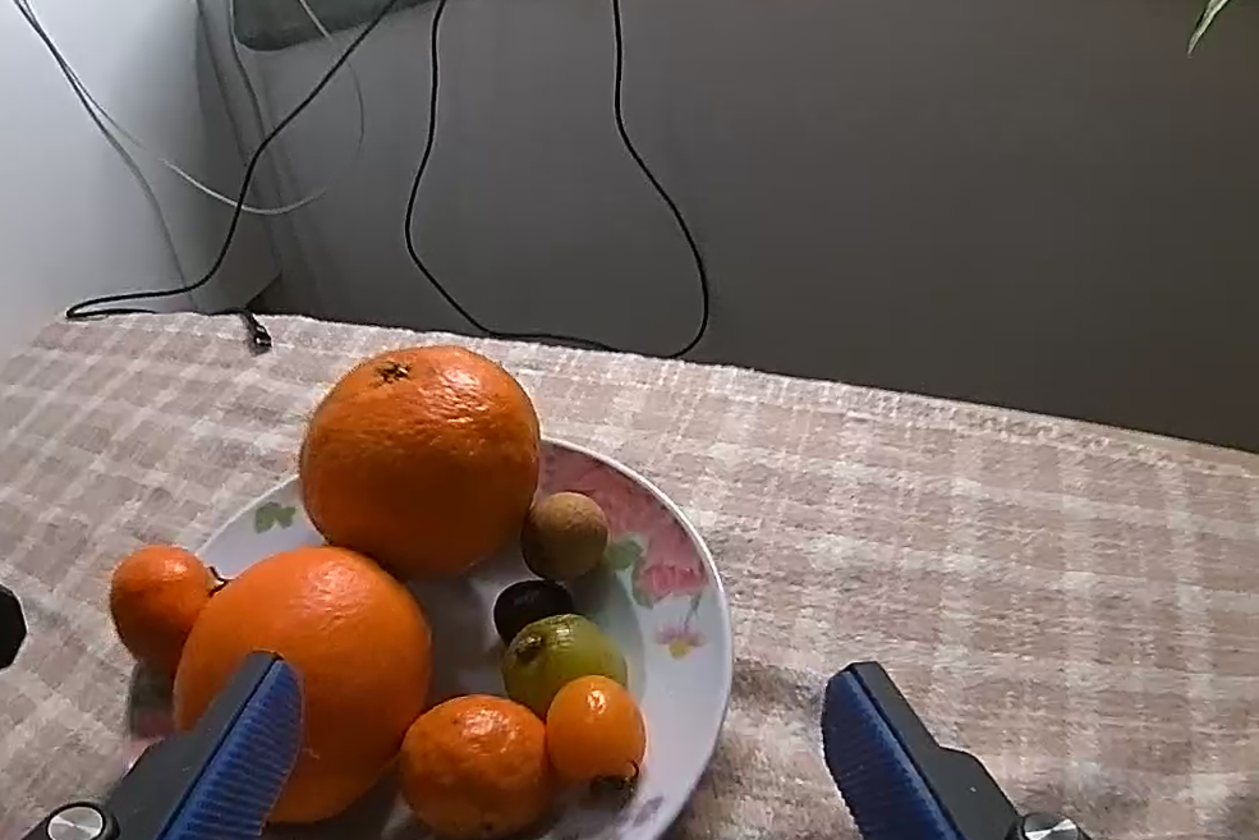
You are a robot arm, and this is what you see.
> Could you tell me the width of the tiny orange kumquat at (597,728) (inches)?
Around 0.9 in, I'd say.
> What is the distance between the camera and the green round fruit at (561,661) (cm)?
About 20.0 cm.
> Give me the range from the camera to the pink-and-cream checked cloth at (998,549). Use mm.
Roughly 246 mm.
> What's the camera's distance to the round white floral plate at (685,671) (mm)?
About 201 mm from the camera.
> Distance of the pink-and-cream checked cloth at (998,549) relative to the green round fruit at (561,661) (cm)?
It's about 16.2 cm.
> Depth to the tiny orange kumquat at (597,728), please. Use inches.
Estimated at 7.0 in.
